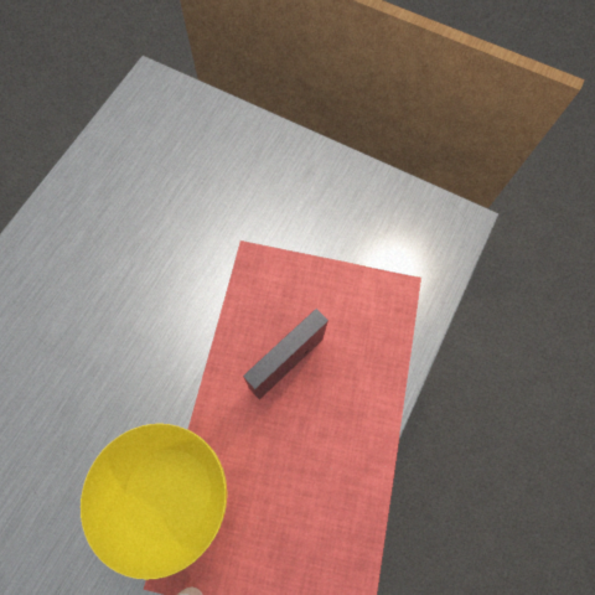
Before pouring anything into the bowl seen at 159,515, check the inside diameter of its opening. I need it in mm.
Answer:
about 163 millimeters
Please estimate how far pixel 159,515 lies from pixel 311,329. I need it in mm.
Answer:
about 306 millimeters
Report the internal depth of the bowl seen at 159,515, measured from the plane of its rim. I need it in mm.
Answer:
about 75 millimeters
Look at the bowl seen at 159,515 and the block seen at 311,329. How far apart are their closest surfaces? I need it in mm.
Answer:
about 84 millimeters
